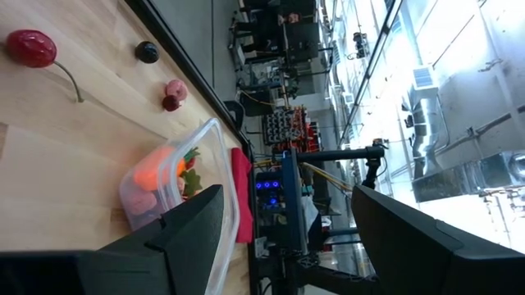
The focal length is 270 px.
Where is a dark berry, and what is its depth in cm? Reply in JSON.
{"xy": [147, 52], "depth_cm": 31.0}
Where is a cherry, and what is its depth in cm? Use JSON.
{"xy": [30, 47], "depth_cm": 17.1}
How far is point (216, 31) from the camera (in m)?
3.569
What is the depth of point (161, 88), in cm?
36.1
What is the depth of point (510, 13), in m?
2.574
